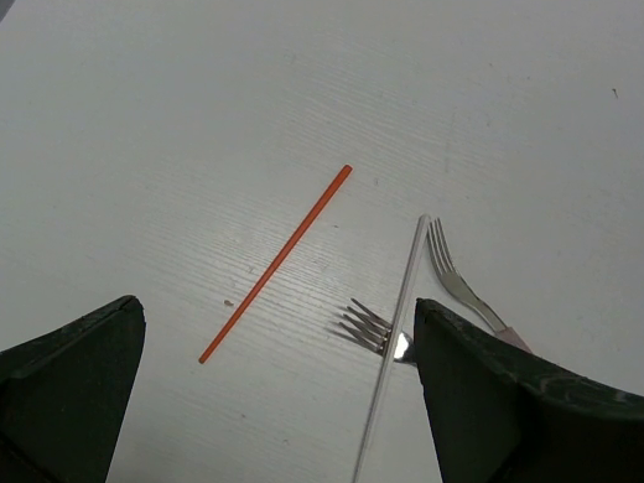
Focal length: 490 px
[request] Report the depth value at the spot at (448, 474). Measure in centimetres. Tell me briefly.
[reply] Maybe 11.6 centimetres.
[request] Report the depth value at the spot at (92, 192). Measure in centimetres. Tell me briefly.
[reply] Maybe 35.0 centimetres.
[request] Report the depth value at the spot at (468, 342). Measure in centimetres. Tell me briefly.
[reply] Maybe 10.6 centimetres.
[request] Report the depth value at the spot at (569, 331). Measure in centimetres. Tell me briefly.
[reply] Maybe 40.0 centimetres.
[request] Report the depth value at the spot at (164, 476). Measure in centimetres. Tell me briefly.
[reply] Maybe 31.3 centimetres.
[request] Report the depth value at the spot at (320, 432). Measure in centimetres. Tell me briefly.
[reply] Maybe 34.1 centimetres.
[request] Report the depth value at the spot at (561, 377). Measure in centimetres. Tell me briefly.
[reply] About 8.7 centimetres from the camera.
